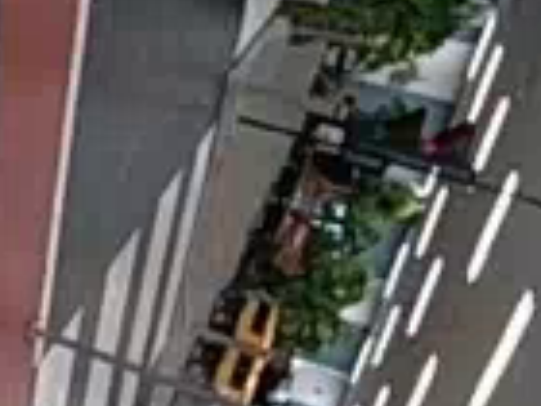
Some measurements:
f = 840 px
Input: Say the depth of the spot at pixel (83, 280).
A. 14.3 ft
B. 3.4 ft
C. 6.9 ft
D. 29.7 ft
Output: A
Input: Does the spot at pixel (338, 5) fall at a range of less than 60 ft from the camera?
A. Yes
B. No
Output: A
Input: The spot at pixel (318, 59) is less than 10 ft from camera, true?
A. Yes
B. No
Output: B
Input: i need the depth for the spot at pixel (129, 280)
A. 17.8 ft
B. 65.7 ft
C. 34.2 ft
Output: A
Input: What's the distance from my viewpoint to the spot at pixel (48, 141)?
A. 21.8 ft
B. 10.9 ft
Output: B
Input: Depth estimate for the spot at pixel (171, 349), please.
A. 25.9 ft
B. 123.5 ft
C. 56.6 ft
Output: A
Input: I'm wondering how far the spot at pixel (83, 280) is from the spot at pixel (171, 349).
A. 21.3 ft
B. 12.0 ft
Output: B
